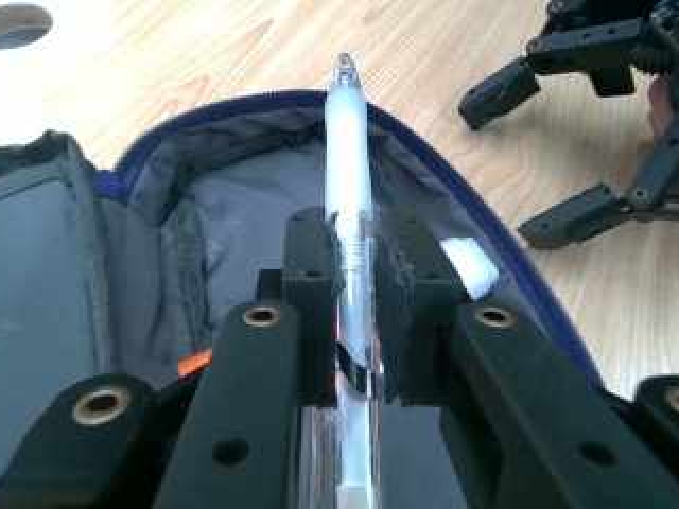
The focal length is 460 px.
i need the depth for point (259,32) 296 mm
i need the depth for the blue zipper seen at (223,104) 192 mm
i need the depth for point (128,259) 167 mm
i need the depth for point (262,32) 296 mm
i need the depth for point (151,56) 274 mm
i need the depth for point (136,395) 61 mm
